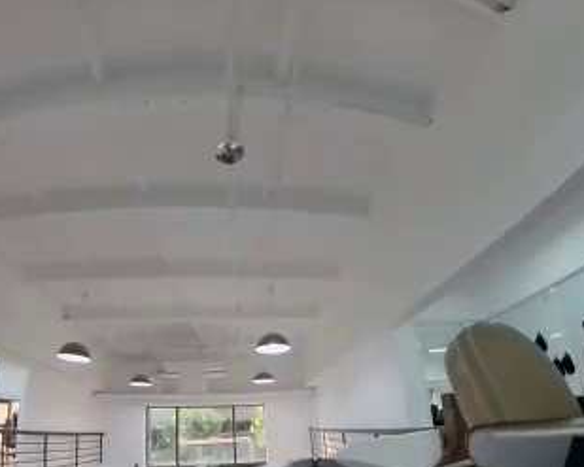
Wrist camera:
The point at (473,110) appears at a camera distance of 2.05 m.
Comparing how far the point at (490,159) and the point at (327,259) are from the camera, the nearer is the point at (490,159).
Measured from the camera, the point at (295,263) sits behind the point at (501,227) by 2.91 m.
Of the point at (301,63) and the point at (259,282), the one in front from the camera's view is the point at (301,63).
